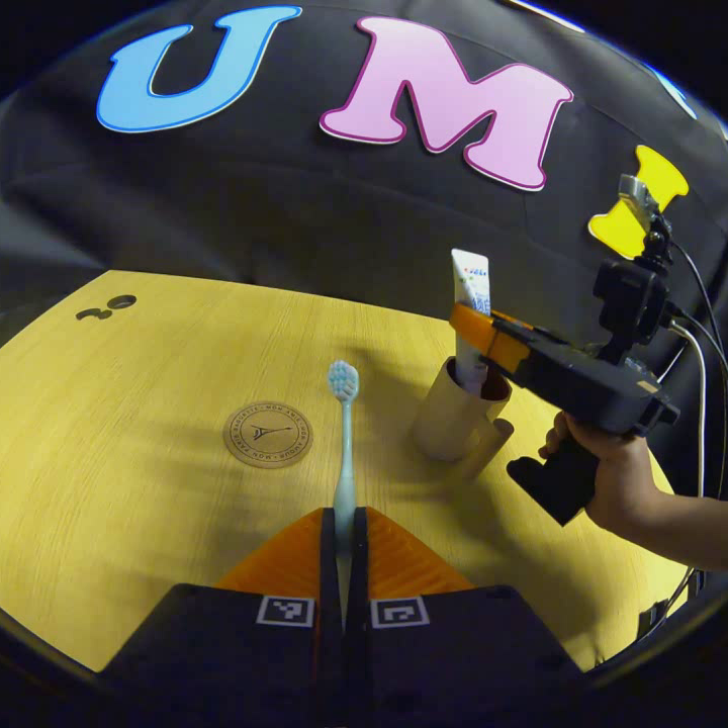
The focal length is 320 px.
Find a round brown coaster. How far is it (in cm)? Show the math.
Pixel: (268, 435)
Edges: (222, 435), (311, 435)
Size in pixels = 311 - 222 = 89 px
Actual size ≈ 8.8 cm
Depth = focal length * actual size / size in pixels = 320 * 8.8 / 89 = 31.6 cm
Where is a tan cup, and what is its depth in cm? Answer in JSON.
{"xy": [448, 417], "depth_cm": 28.5}
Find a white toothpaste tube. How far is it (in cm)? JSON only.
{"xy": [472, 297], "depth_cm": 24.9}
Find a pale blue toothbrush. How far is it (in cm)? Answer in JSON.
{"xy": [345, 484], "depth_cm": 14.1}
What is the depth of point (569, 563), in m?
0.225
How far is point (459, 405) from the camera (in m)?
0.273
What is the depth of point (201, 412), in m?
0.306
